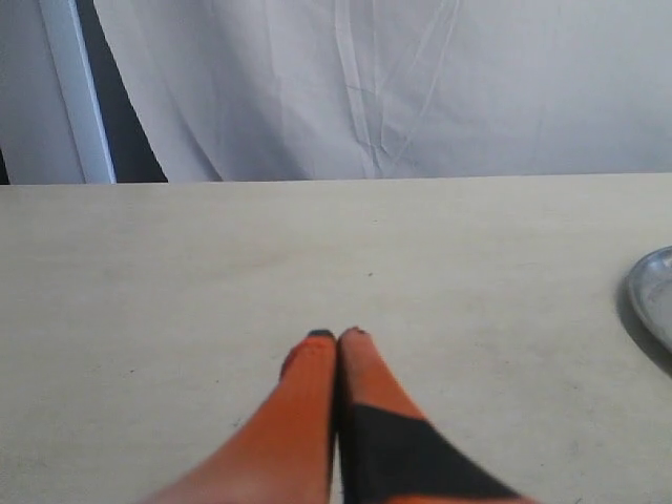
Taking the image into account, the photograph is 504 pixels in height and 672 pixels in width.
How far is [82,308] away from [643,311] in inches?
18.43

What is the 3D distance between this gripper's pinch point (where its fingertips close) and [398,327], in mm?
314

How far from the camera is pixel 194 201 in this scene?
0.64m

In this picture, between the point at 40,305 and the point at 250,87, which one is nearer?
the point at 40,305

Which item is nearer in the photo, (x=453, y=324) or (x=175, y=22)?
(x=453, y=324)

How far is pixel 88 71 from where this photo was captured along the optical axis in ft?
2.72

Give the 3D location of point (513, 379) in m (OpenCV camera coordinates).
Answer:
(0.129, 0.109, 0.376)

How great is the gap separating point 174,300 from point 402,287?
20.4cm

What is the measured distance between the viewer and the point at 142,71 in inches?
27.70

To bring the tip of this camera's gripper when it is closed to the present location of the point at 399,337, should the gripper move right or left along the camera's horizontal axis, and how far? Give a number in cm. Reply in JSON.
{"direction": "right", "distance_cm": 5.0}

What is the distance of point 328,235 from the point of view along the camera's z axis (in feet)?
1.84

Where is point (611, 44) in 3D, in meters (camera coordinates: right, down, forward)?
(0.393, -0.262, 0.742)

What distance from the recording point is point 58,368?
38.6 centimetres

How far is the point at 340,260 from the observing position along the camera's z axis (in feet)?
1.69

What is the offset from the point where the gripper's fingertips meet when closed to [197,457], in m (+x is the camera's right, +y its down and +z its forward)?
(-0.086, 0.108, 0.200)

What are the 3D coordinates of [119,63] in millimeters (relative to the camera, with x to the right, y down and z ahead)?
(-284, -217, 686)

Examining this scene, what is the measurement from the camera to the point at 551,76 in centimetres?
76.2

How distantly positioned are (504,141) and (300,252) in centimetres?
44.5

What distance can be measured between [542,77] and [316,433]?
0.79 meters

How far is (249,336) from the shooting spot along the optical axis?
415mm

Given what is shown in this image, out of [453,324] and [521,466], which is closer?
[521,466]

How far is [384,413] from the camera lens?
81 mm

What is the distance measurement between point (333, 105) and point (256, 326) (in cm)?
41.7

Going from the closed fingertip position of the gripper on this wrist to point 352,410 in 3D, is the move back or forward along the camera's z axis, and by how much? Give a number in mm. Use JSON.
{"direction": "back", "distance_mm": 35}

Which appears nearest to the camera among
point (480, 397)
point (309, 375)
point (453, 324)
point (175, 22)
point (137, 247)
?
point (309, 375)

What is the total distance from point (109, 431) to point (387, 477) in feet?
1.08

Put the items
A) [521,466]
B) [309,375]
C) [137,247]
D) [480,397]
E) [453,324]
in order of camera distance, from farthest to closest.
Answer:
1. [137,247]
2. [453,324]
3. [480,397]
4. [521,466]
5. [309,375]
